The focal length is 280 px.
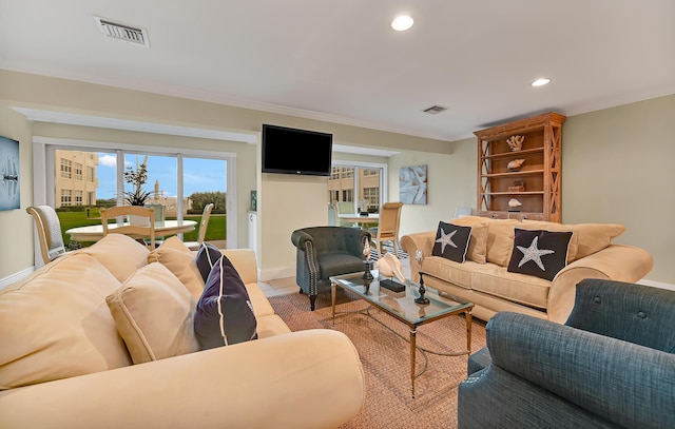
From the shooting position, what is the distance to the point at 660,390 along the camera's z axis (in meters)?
0.61

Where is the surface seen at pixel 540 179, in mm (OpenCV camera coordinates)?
(3047, -522, 4230)

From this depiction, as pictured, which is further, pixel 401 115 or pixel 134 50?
pixel 401 115

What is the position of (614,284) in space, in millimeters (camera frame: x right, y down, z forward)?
(1178, 296, 1199)

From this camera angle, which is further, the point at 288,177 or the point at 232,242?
the point at 232,242

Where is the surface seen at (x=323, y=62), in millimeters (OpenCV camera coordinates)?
(-131, -1397, 2594)

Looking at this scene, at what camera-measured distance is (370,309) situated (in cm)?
276

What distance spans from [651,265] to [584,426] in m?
2.39

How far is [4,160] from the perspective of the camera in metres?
3.29

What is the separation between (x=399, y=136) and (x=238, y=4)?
3.47m

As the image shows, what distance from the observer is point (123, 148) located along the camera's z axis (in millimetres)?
4418

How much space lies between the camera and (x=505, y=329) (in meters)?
0.85

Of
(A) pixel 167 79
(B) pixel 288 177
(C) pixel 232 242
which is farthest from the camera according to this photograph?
(C) pixel 232 242

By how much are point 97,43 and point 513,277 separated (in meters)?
3.84

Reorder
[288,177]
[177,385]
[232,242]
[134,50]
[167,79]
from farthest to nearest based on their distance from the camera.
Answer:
[232,242] > [288,177] > [167,79] > [134,50] > [177,385]

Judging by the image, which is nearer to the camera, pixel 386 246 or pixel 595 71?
pixel 595 71

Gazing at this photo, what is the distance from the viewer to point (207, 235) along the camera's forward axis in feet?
17.8

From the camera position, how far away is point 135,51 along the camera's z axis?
7.81 feet

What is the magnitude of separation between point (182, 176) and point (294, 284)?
2.94 meters

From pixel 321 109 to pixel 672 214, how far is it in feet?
14.1

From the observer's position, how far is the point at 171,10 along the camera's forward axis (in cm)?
188

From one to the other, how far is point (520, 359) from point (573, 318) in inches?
27.1

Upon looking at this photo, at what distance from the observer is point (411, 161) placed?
21.5ft
